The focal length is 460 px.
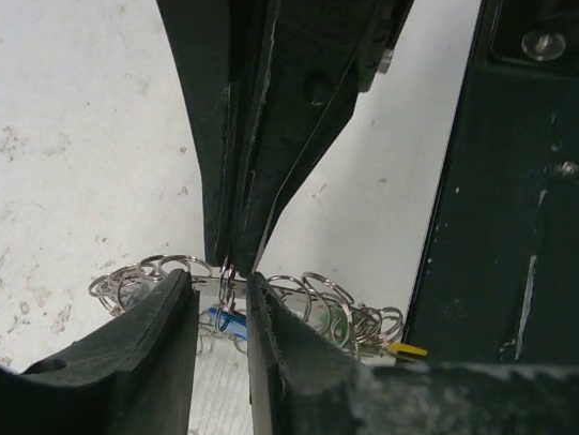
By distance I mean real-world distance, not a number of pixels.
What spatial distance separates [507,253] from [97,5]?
0.422m

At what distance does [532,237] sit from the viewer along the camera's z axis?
327 mm

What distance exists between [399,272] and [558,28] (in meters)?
0.238

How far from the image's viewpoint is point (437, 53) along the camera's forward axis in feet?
1.297

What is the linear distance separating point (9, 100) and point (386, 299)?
370mm

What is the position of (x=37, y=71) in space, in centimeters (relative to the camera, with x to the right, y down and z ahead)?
(-23.6, -13.8, 41.0)

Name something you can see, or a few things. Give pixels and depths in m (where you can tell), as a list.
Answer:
- green tag (331, 313)
- yellow tag (407, 347): 0.297 m
- blue tag (224, 323)

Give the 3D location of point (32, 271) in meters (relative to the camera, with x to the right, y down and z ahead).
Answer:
(-0.195, 0.041, 0.330)

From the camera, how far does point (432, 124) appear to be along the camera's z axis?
1.207 feet

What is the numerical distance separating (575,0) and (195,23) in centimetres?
39.6

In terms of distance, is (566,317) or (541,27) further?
(541,27)

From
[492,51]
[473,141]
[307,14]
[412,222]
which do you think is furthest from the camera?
[492,51]

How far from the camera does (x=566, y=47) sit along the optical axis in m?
0.382

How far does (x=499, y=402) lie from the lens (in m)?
0.033

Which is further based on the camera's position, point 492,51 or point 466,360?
point 492,51

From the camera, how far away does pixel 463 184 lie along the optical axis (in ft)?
1.134

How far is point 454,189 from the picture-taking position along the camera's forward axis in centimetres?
34.4

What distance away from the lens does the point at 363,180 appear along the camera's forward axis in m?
0.351
